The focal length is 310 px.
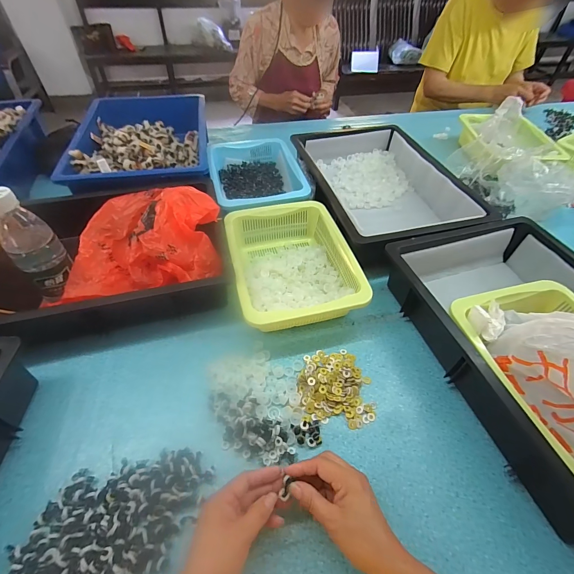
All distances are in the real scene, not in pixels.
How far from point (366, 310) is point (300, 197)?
0.294m

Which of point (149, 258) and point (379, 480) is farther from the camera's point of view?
point (149, 258)

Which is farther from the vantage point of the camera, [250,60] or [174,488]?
[250,60]

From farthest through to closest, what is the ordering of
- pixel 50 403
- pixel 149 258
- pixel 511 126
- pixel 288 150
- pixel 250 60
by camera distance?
pixel 250 60 → pixel 511 126 → pixel 288 150 → pixel 149 258 → pixel 50 403

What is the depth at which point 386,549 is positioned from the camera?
294mm

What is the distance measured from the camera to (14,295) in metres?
0.511

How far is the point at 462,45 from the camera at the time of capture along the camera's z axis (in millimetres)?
1275

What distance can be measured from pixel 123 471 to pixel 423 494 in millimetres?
366

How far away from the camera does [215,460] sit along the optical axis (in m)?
0.398

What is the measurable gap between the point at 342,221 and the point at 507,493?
46.8 cm

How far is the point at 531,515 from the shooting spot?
37.6 cm

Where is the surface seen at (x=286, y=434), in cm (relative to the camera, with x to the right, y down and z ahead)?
(-0.1, 19.2, 41.0)

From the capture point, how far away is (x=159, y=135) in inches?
36.33

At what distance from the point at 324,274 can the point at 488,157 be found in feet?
1.766

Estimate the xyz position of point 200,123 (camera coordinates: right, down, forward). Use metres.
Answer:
(-0.225, -0.426, 0.822)

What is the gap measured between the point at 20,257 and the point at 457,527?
65.4 cm

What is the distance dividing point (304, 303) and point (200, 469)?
28.1cm

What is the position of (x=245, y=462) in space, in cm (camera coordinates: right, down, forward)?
(-5.3, 22.3, 39.8)

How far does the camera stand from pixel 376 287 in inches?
23.79

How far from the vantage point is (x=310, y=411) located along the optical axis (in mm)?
442

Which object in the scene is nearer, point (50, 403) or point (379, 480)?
point (379, 480)

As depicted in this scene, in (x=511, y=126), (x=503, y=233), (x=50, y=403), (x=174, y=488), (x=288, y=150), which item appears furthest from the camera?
(x=511, y=126)

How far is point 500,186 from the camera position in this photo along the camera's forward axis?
0.772 metres
